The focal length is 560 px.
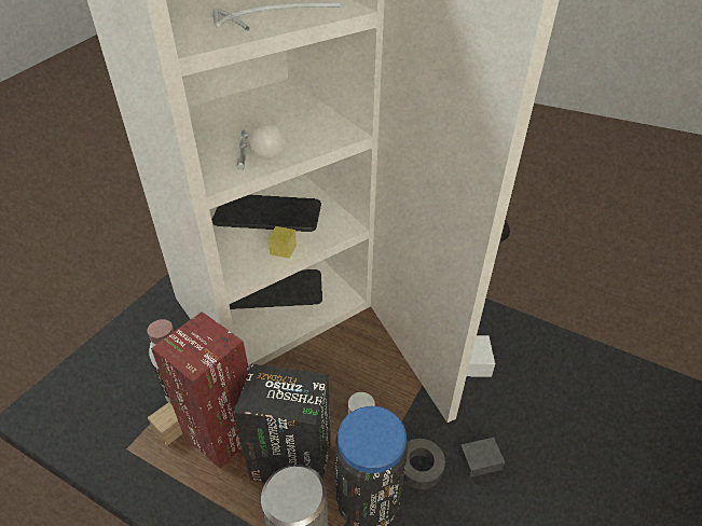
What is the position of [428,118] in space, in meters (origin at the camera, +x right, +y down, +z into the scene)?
(0.081, -0.151, 0.577)

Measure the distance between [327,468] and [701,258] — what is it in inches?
91.00

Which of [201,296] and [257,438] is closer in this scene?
[257,438]

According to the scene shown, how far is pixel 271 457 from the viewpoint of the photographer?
0.651 metres

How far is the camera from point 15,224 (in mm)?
2520

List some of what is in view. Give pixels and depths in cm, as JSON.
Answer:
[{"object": "box", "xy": [284, 420], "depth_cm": 59.2}, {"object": "can", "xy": [296, 516], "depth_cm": 54.8}]

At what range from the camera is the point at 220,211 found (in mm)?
819

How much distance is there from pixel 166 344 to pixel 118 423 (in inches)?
8.64

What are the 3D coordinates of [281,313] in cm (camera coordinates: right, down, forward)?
(-10.9, 8.0, 88.7)

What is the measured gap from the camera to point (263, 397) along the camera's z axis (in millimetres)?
610

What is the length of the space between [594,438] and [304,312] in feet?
1.502

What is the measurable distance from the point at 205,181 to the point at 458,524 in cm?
49.8

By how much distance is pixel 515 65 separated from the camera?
43.2 centimetres

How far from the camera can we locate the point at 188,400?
63.5cm

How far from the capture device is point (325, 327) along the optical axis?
87.6 cm

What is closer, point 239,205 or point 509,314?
point 239,205

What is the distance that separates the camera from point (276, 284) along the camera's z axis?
92.4cm

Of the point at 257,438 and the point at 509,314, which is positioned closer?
the point at 257,438
